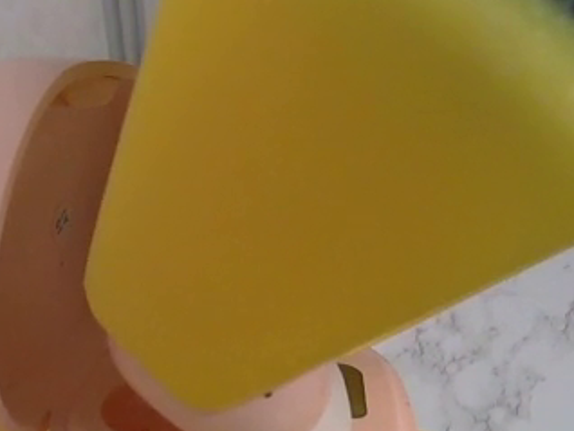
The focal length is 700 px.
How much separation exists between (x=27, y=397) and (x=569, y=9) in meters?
0.060

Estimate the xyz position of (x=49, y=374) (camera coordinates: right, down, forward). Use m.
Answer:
(-0.027, 0.018, 0.077)

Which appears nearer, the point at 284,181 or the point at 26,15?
the point at 284,181

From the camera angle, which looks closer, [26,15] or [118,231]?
[118,231]

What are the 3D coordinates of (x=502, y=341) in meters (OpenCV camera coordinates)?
(0.157, 0.093, 0.524)

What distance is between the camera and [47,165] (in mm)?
78

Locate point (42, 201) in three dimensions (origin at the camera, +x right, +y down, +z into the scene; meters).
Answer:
(-0.028, -0.002, 0.078)

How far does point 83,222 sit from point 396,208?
59 mm

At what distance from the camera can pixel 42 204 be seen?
0.078m

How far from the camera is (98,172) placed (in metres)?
0.093

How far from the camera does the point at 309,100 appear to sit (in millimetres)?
41

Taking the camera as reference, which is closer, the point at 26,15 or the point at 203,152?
the point at 203,152

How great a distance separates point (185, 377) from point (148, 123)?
1.9 centimetres

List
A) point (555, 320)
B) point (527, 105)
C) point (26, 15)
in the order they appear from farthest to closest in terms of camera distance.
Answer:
point (26, 15)
point (555, 320)
point (527, 105)

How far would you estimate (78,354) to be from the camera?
0.086 metres

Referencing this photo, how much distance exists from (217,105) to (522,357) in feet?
1.677

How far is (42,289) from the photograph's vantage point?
7.9cm

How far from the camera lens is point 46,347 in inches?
3.09

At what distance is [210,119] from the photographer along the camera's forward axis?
1.74 inches

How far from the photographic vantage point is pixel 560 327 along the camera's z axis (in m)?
0.539

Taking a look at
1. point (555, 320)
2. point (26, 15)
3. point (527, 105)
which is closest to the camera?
point (527, 105)
